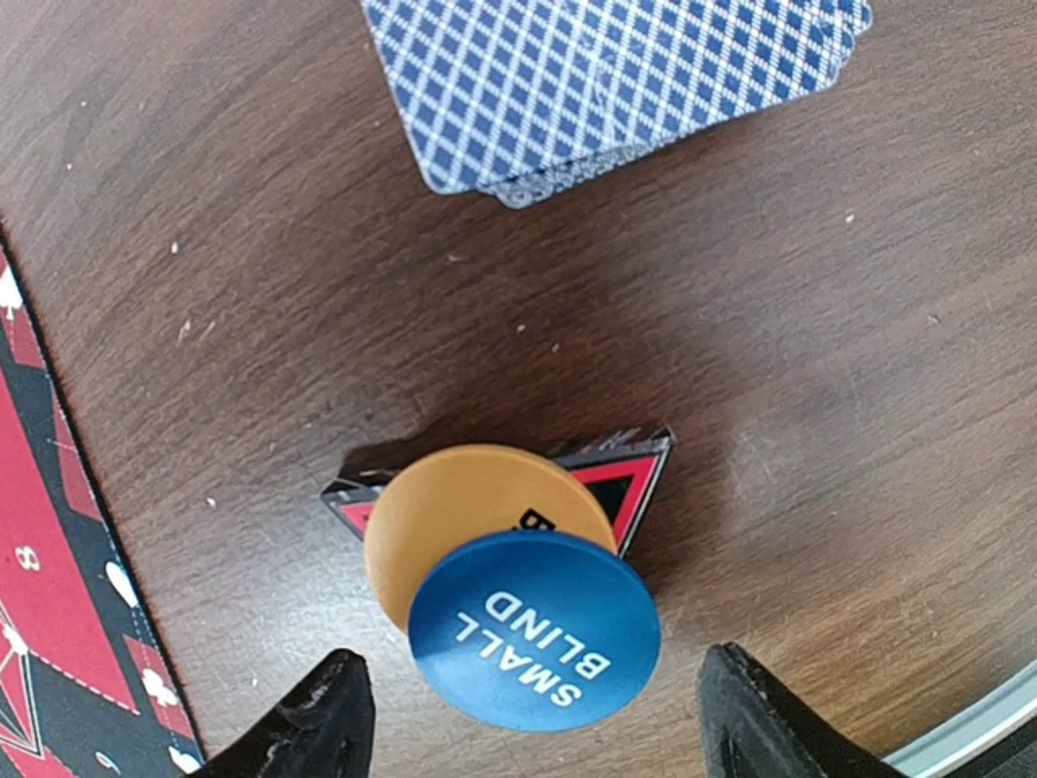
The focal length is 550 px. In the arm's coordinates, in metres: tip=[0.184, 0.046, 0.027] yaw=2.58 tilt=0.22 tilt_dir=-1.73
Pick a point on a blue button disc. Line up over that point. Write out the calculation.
Blue button disc: at (535, 631)
Spot straight below the gripper: (535, 679)
Offset right in the picture ≈ 0.000 m
Offset up in the picture ≈ 0.012 m
Picture right, in the arm's axes = (cos(yaw), sin(yaw)) = (cos(2.58), sin(2.58)) = (-0.846, 0.533)
Picture up, in the arm's axes = (-sin(yaw), cos(yaw)) = (-0.533, -0.846)
Move = offset right × picture right + offset up × picture up = 0.000 × (-0.846, 0.533) + 0.012 × (-0.533, -0.846) = (-0.006, -0.010) m
Target = tip + move = (0.184, 0.046) + (-0.006, -0.010) = (0.178, 0.036) m
Length of the move = √((-0.006)² + (-0.010)²) = 0.012 m
Lined up before moving (within 0.02 m)? 0.012 < 0.02, so yes
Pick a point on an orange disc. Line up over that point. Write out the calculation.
Orange disc: at (459, 495)
Spot straight below the gripper: (535, 679)
Offset right in the picture ≈ -0.014 m
Offset up in the picture ≈ 0.035 m
Picture right, in the arm's axes = (cos(yaw), sin(yaw)) = (cos(2.58), sin(2.58)) = (-0.846, 0.533)
Picture up, in the arm's axes = (-sin(yaw), cos(yaw)) = (-0.533, -0.846)
Move = offset right × picture right + offset up × picture up = -0.014 × (-0.846, 0.533) + 0.035 × (-0.533, -0.846) = (-0.007, -0.037) m
Target = tip + move = (0.184, 0.046) + (-0.007, -0.037) = (0.177, 0.009) m
Length of the move = √((-0.007)² + (-0.037)²) = 0.038 m
Lined up before moving (within 0.02 m)? 0.038 ≥ 0.02, so no
